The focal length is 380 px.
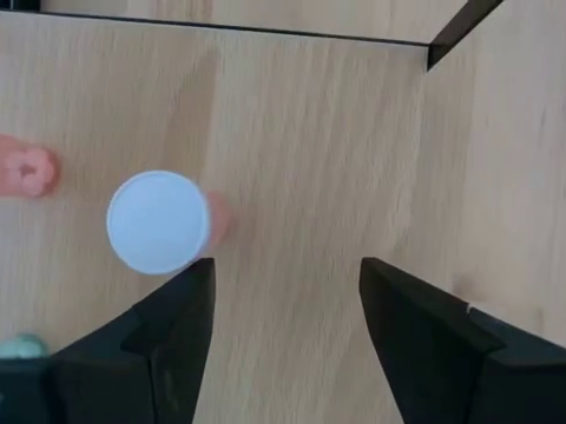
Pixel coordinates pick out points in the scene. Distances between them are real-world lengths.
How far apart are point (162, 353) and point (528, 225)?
0.661ft

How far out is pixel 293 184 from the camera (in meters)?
0.156

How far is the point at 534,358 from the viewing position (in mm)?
57

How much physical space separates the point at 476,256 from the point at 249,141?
0.131m

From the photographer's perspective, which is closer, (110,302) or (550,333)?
(110,302)

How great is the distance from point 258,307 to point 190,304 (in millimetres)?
85

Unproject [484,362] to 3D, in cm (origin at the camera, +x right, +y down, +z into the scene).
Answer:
(3.2, 2.4, 6.2)

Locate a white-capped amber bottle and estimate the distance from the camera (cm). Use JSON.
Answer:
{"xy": [159, 222], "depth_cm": 9.5}

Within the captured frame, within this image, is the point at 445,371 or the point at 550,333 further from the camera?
the point at 550,333

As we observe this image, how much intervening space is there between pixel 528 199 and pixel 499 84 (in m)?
0.061

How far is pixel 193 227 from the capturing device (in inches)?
3.72

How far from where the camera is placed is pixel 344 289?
0.512 feet

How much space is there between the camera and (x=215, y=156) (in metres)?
0.156

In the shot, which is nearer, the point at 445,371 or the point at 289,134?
the point at 445,371

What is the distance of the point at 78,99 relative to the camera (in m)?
0.156

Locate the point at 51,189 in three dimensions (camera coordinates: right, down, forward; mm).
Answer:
(-97, -10, 155)

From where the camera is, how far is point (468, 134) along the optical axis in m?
0.201

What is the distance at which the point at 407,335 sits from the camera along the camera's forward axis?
8.6cm
